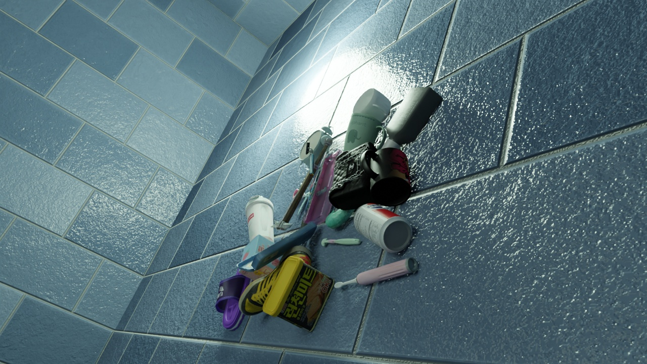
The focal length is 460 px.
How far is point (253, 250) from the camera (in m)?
1.243
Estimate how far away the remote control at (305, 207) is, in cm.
129.9
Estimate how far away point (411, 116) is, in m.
1.060
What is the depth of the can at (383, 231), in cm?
91.3
